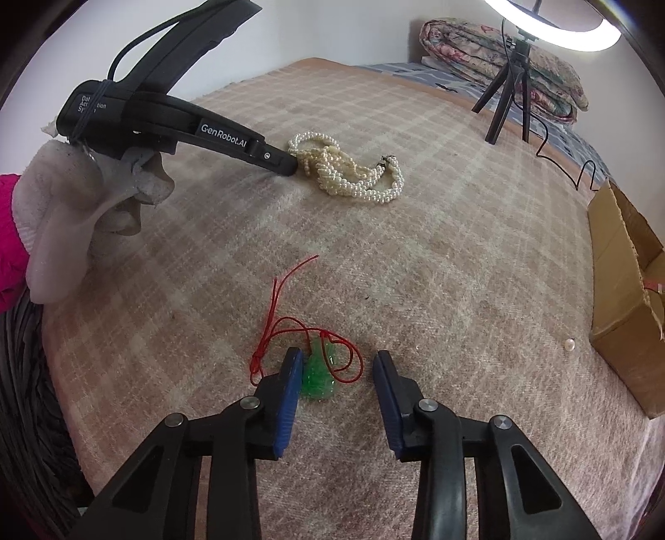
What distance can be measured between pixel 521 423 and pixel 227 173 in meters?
0.282

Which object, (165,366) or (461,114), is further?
(461,114)

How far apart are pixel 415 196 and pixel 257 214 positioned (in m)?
0.118

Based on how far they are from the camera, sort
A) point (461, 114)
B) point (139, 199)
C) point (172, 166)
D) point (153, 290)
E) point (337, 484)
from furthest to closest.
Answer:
point (461, 114) → point (172, 166) → point (153, 290) → point (139, 199) → point (337, 484)

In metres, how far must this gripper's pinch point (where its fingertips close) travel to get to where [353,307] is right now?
0.029

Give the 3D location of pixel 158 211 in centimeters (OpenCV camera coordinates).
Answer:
(-15.1, -6.7, 17.5)

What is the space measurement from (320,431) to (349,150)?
0.224 metres

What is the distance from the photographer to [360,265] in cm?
14.7

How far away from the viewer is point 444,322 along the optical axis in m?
0.130

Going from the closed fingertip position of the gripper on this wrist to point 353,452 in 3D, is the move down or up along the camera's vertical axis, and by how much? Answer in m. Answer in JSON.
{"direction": "down", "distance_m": 0.036}

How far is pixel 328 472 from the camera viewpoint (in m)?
0.093

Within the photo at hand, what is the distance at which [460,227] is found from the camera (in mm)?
166

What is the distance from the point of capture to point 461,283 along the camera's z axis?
0.142 meters

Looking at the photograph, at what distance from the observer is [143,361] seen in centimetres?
11.5

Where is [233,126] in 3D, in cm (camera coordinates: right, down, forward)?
(-4.9, -7.9, 10.0)

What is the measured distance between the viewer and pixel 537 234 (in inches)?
6.71

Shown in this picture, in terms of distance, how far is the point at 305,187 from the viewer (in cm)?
18.3

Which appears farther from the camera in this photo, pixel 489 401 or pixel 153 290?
pixel 153 290

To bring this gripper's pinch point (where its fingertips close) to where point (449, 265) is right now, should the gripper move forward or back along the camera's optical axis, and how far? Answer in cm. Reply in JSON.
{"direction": "forward", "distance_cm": 1.9}

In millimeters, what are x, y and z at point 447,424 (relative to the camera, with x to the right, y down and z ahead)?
(34, 40, 63)

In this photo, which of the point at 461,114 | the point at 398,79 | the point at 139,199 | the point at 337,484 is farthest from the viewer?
the point at 398,79

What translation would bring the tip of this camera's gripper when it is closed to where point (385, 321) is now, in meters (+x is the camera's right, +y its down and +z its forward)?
(0.025, -0.020, 0.001)

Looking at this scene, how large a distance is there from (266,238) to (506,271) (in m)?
0.164

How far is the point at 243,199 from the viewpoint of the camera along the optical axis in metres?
0.177

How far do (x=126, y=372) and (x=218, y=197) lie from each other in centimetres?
14.4

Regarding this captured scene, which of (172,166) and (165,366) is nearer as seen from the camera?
(165,366)

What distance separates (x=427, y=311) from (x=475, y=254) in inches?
2.41
